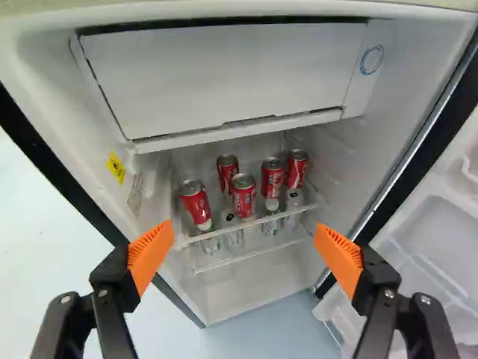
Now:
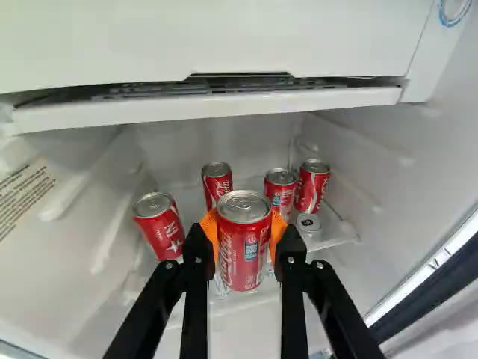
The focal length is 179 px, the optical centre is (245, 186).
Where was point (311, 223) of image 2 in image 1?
[296, 195]
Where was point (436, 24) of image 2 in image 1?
[359, 74]
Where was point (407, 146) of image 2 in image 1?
[351, 142]
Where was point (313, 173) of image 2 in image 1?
[296, 160]
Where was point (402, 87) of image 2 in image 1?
[342, 110]
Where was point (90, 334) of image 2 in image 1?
[168, 261]
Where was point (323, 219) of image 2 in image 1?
[305, 192]
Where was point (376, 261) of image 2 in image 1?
[338, 217]
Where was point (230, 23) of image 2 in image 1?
[244, 98]
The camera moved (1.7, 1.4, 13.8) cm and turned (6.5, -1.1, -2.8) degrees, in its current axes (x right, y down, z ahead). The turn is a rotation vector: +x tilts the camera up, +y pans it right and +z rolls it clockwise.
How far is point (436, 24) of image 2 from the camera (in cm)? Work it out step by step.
Same point in image 1: (359, 74)
Lens distortion: too large to triangulate
Depth by eye ~ 14.6 cm
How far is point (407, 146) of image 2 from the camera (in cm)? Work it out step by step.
Same point in image 1: (351, 142)
Lens distortion: small
Corrected for the turn = (351, 142) rotated by (-6.5, 1.1, 2.8) degrees = (355, 168)
Parallax in x = 355 - 407 = -52 px
Pixels from centre = 355 - 245 = 110 px
Depth = (focal length * move right - pixels from centre * move ahead) / parallax = (179 * 1.7 - 110 * 13.8) / (-52) = (304.3 - 1518) / (-52) = -1213.7 / (-52) = 23.3 cm
